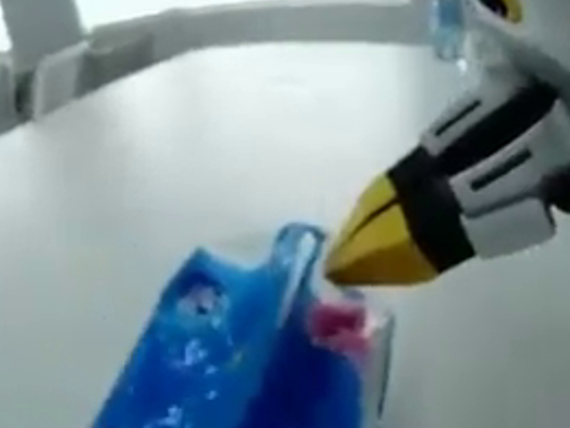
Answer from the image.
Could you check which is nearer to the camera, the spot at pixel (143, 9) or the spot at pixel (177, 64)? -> the spot at pixel (177, 64)
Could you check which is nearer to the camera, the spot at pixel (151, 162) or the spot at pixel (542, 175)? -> the spot at pixel (542, 175)
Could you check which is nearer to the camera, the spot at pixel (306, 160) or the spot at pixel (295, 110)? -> the spot at pixel (306, 160)
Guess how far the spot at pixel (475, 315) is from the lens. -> 296 mm
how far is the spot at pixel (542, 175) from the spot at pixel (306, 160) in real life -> 418 mm
